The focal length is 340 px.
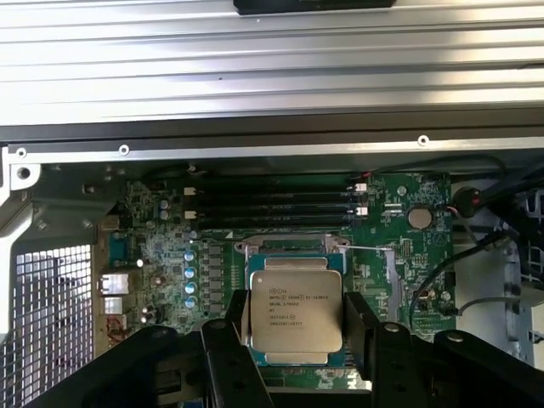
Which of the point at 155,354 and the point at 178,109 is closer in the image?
the point at 155,354

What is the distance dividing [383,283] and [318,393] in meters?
0.23

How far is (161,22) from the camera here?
1.098ft

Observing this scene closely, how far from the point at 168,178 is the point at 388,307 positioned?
0.23 meters

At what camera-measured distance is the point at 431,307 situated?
29.6 centimetres

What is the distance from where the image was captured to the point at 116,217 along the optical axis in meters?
0.28

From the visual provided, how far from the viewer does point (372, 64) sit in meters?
0.32

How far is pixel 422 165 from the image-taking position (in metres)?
0.26

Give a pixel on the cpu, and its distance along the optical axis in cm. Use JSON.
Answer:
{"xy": [295, 311], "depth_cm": 14.3}

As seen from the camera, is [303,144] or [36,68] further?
[36,68]

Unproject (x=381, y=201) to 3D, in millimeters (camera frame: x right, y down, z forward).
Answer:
(99, -6, 300)

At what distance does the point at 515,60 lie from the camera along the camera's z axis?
12.43 inches

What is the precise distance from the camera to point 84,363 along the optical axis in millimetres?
252

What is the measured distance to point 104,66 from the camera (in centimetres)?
33.4

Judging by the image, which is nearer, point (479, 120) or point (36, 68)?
point (479, 120)

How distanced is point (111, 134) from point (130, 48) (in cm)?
22.8

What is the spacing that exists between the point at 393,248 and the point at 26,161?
0.27 metres

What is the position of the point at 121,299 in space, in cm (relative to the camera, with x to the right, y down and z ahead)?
(-12.6, 7.7, 28.0)
